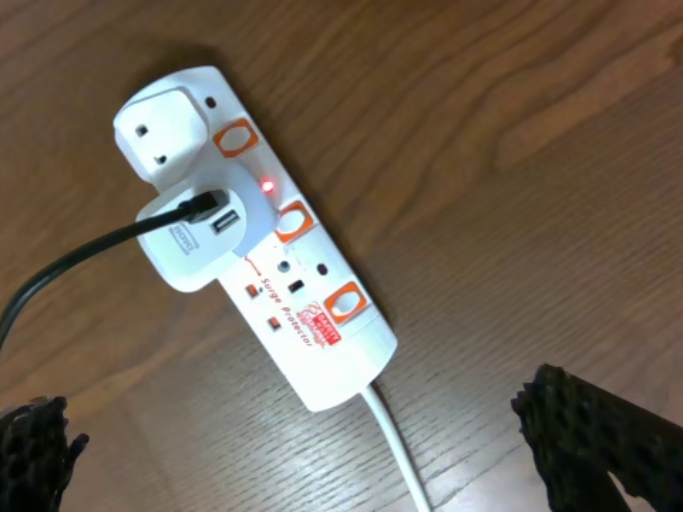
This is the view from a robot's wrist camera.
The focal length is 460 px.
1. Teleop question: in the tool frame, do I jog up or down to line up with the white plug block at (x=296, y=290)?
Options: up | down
down
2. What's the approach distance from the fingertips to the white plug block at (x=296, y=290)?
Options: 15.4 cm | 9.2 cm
15.4 cm
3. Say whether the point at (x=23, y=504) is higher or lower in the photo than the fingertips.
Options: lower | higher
lower
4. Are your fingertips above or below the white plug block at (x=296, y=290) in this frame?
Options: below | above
below
